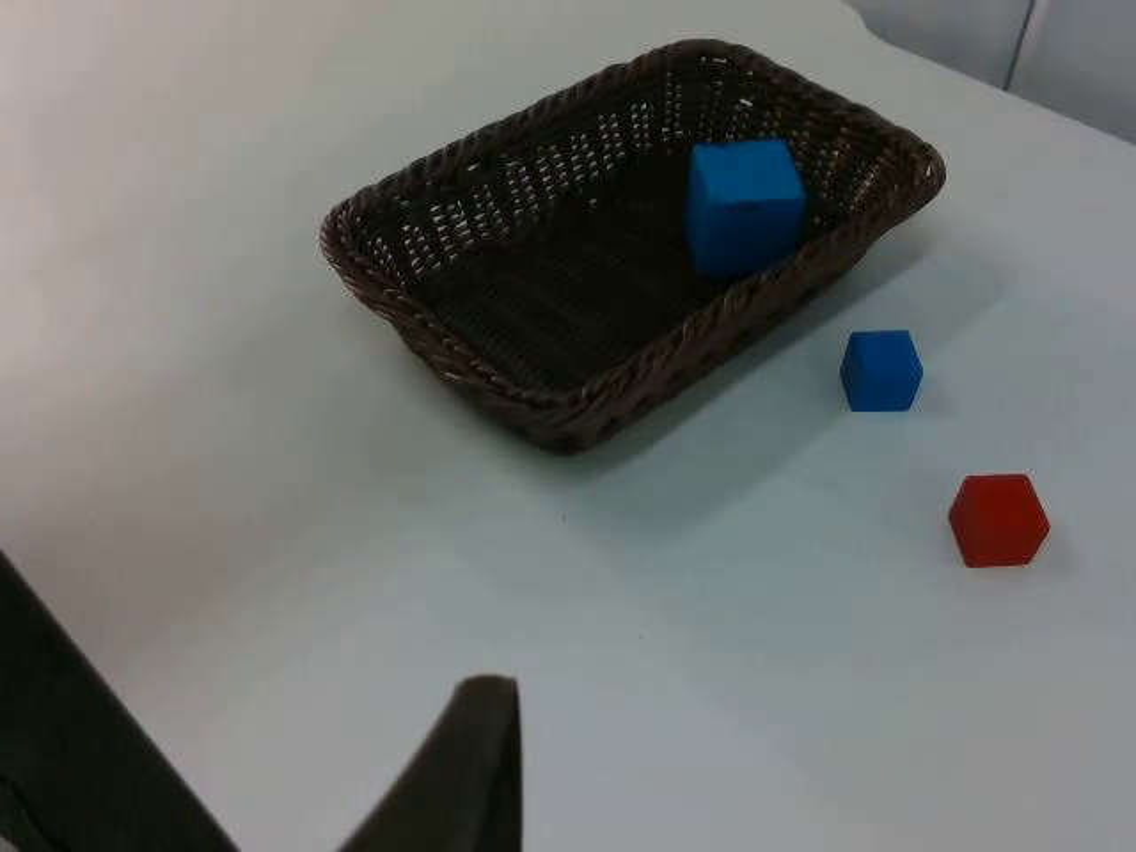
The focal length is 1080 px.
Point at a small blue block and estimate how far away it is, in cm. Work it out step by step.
Position in the image: (881, 371)
Edge pixels: (842, 370), (922, 370)
Span in pixels = 922 - 842 = 80 px
True span: about 3.9 cm
Distance = focal length * true span / span in pixels = 1080 * 3.9 / 80 = 52.6 cm
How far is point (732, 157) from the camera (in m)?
0.57
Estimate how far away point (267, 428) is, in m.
0.54
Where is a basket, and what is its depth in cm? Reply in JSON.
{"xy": [522, 258], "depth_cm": 60.4}
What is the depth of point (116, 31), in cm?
80.6
